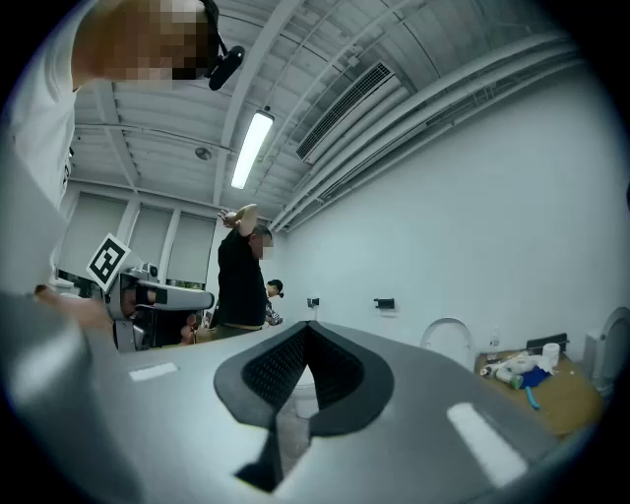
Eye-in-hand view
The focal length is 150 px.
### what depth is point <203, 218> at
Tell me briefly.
Approximately 2.55 m.

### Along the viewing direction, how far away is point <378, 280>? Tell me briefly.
Point <378, 280> sits about 1.42 m away.

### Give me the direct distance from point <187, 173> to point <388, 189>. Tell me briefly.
About 2.95 m, straight-line.

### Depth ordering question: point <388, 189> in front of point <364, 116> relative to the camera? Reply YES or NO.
NO

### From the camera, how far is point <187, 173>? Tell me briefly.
Point <187, 173> sits about 1.82 m away.

